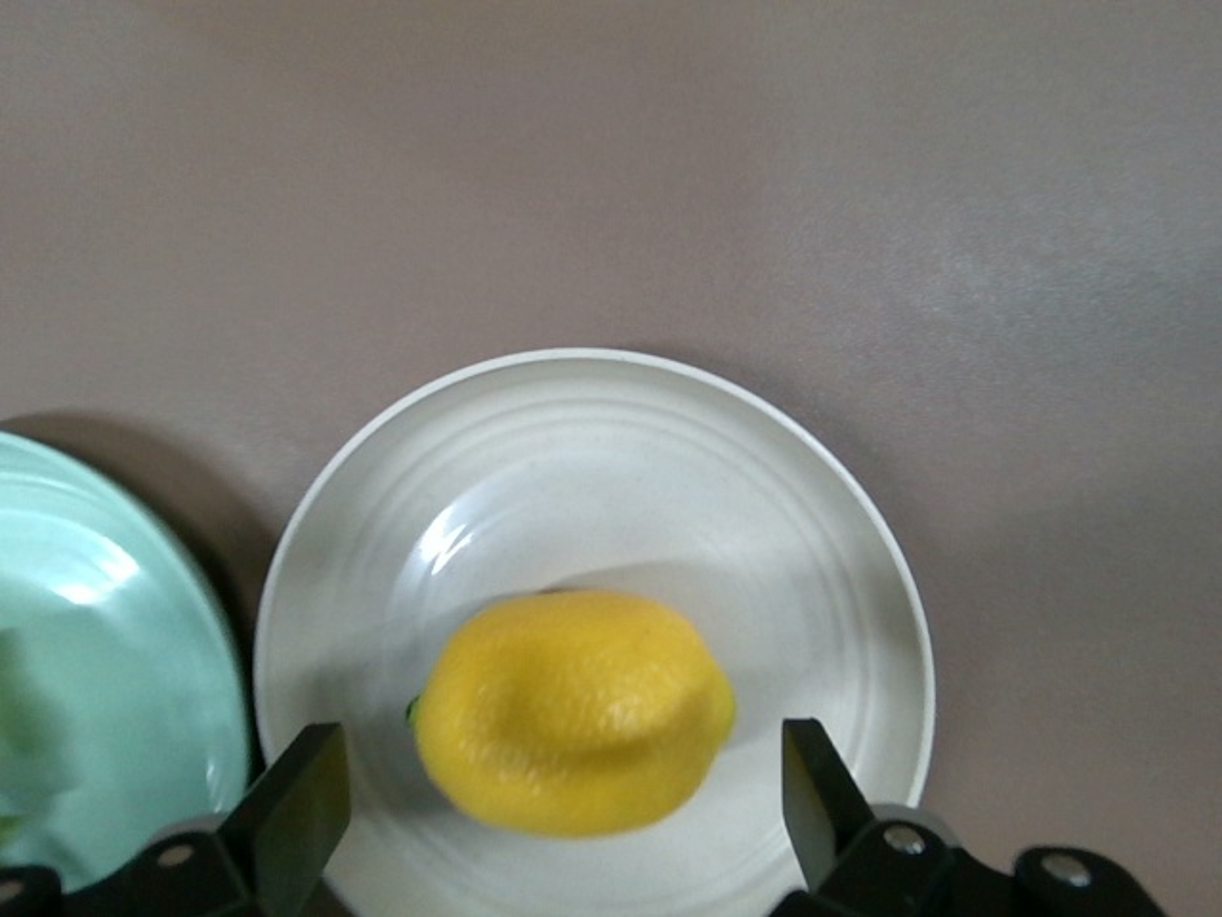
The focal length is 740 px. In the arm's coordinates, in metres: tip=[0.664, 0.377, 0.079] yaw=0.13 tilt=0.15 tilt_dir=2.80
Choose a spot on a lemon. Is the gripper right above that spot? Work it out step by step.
Lemon: pixel (573, 711)
Going straight down, the gripper lands at: (573, 717)
Offset right in the image ≈ 0.000 m
Offset up in the image ≈ 0.001 m
Image right, in the arm's axes = (cos(yaw), sin(yaw)) = (cos(0.13), sin(0.13)) = (0.992, 0.130)
Image up, in the arm's axes = (-sin(yaw), cos(yaw)) = (-0.130, 0.992)
Move = offset right × image right + offset up × image up = 0.000 × (0.992, 0.130) + 0.001 × (-0.130, 0.992) = (0.000, 0.001) m
Target = tip + move = (0.664, 0.377) + (0.000, 0.001) = (0.664, 0.378) m
Length of the move = √(0.000² + 0.001²) = 0.001 m
Lined up (within 0.02 m)? 0.001 < 0.02, so yes
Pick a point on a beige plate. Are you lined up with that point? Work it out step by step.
Beige plate: pixel (764, 480)
Going straight down, the gripper lands at: (573, 717)
Offset right in the image ≈ 0.048 m
Offset up in the image ≈ 0.051 m
Image right, in the arm's axes = (cos(yaw), sin(yaw)) = (cos(0.13), sin(0.13)) = (0.992, 0.130)
Image up, in the arm's axes = (-sin(yaw), cos(yaw)) = (-0.130, 0.992)
Move = offset right × image right + offset up × image up = 0.048 × (0.992, 0.130) + 0.051 × (-0.130, 0.992) = (0.041, 0.057) m
Target = tip + move = (0.664, 0.377) + (0.041, 0.057) = (0.705, 0.434) m
Length of the move = √(0.041² + 0.057²) = 0.070 m
Lined up (within 0.02 m)? 0.070 ≥ 0.02, so no
